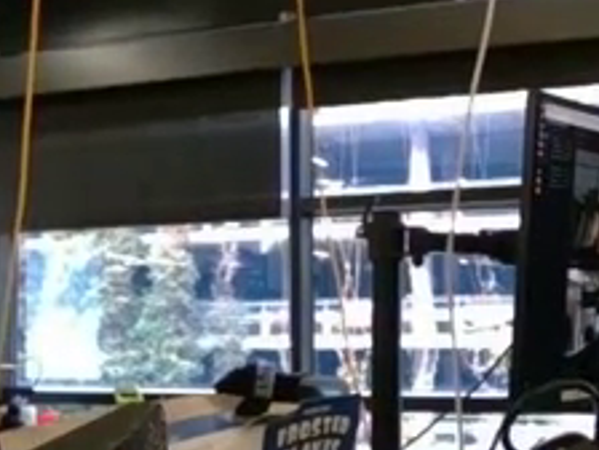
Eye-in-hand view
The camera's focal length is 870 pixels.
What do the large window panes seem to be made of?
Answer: Clear glass
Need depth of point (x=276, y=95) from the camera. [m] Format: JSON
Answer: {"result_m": 3.57}
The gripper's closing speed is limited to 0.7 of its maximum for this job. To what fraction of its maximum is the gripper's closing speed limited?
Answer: 0.7 of its maximum
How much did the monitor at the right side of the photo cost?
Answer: The photo doesn't show what the monitor cost, so I can't tell.
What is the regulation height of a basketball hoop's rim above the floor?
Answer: A regulation basketball rim is 10 feet (about 3.05 metres) above the floor.
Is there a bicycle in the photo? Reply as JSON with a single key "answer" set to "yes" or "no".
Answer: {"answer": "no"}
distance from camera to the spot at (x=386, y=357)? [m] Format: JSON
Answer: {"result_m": 1.33}
